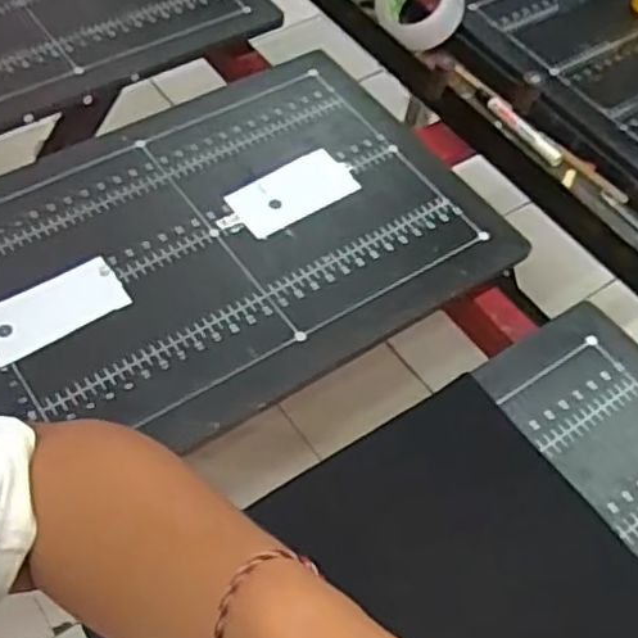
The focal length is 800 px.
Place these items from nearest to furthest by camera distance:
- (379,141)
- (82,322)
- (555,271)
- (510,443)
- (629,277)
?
1. (510,443)
2. (82,322)
3. (629,277)
4. (379,141)
5. (555,271)

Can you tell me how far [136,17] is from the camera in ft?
3.408

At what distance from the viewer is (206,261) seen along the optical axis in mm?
832

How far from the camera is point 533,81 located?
37.74 inches

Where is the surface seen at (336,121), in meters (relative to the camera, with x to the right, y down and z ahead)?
(0.021, -0.236, 0.965)

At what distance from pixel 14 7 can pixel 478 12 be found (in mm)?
615

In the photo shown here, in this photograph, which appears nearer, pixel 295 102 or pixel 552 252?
pixel 295 102

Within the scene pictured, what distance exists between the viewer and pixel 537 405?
2.535 ft

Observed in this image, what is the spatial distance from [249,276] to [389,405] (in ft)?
0.687

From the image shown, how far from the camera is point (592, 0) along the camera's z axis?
1.143 meters

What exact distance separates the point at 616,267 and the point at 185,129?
50.2 centimetres

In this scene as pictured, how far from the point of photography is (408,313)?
32.22 inches

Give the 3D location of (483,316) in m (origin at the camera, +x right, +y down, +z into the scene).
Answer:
(0.173, -0.002, 0.854)

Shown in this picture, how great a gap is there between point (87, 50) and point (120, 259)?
0.335 m

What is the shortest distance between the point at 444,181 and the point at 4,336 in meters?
0.508

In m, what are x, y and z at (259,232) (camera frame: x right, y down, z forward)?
(-0.064, -0.093, 0.864)

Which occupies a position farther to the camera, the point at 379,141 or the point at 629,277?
the point at 379,141

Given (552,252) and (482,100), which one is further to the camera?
(552,252)

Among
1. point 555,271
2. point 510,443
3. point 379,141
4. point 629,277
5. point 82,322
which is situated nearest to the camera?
point 510,443

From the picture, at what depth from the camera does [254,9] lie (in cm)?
106.9

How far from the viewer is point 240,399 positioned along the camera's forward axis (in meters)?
0.743

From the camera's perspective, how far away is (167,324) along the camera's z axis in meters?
0.772

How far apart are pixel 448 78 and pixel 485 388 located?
1.314ft
